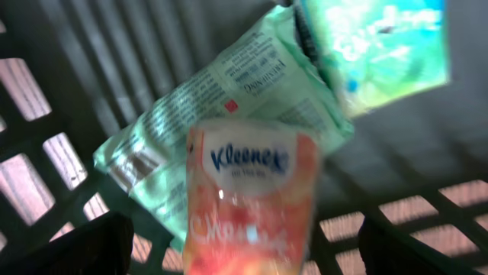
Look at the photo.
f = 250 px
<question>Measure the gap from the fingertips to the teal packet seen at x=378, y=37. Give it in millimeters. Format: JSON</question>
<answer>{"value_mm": 95}</answer>
